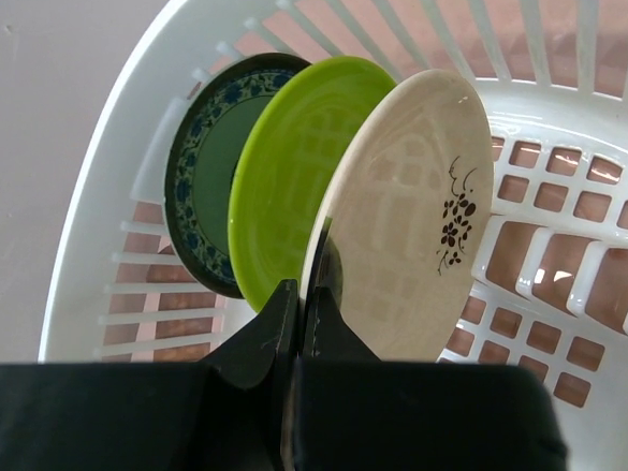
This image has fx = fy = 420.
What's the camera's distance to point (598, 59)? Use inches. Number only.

7.5

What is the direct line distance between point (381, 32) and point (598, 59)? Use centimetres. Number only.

10.5

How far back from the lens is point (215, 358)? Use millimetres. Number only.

81

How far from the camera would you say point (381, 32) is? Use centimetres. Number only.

22.7

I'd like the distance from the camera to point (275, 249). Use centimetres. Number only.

20.9

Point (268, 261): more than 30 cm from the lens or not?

No.

